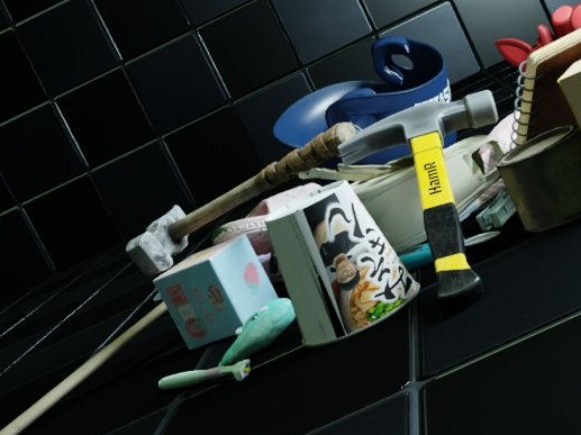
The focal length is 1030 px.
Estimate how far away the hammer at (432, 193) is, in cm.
97.9
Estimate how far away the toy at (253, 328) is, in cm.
105.9
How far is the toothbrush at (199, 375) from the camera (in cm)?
100.3
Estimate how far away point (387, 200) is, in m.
1.102
